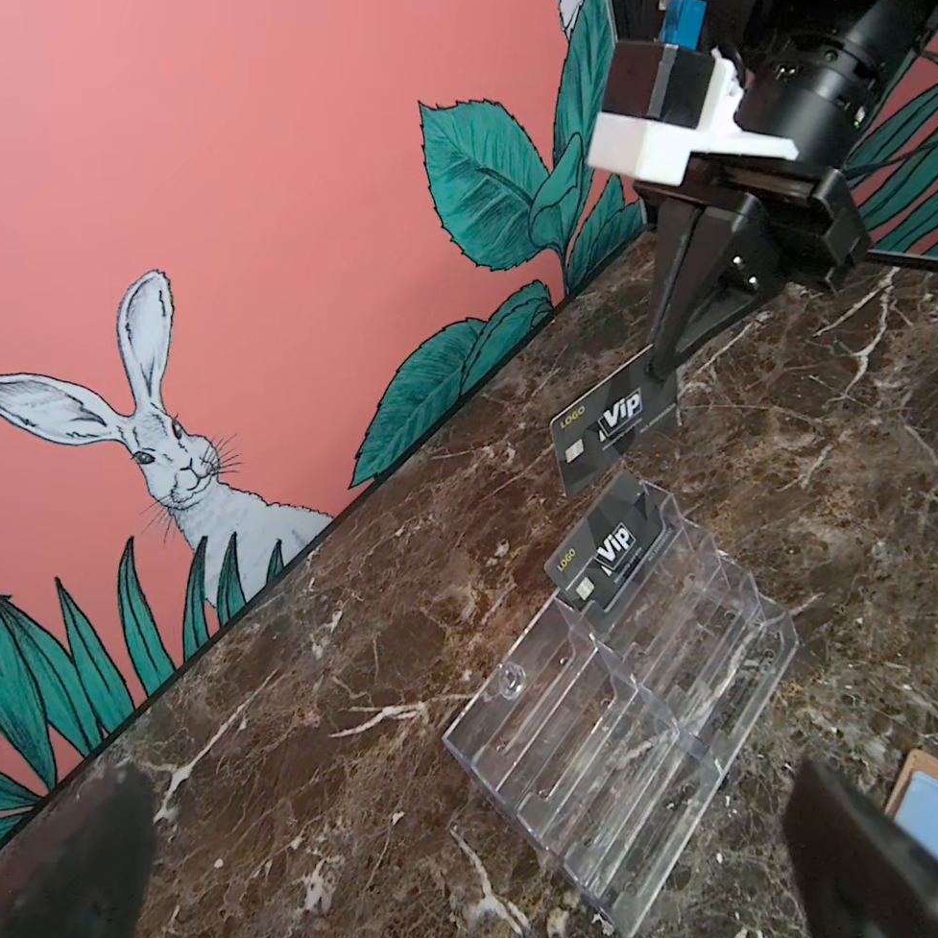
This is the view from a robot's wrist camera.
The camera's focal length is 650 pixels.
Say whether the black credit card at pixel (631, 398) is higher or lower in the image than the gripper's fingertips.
Higher

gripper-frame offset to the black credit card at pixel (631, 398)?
8.8 centimetres to the right, 5.3 centimetres down and 25.2 centimetres forward

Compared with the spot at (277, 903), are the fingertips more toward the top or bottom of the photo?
Top

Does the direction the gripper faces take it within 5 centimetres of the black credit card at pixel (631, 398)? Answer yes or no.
No

